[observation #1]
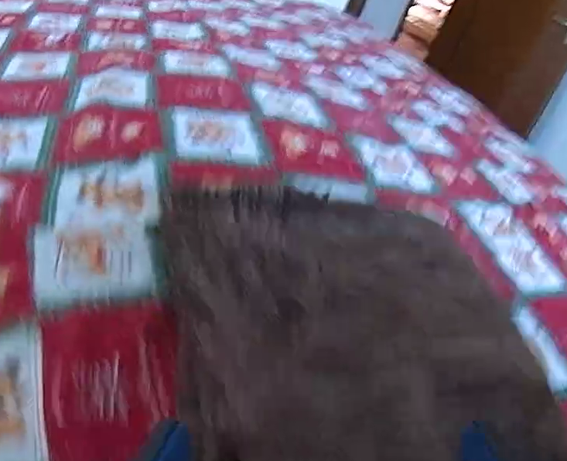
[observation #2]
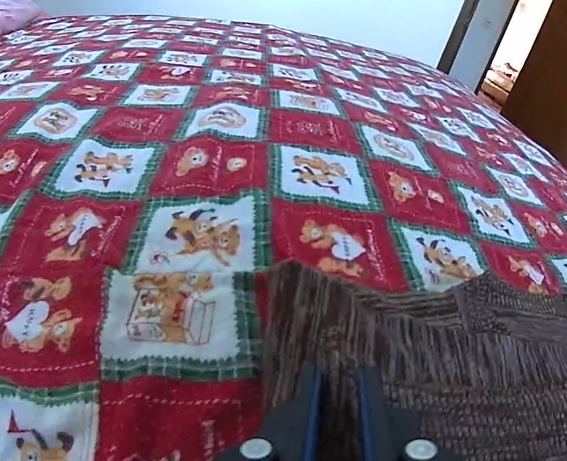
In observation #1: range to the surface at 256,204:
28.1 centimetres.
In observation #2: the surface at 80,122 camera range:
35.0 centimetres.
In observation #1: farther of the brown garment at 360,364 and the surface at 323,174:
The surface at 323,174.
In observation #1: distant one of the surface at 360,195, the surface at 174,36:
The surface at 174,36.
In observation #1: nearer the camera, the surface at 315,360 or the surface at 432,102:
The surface at 315,360.
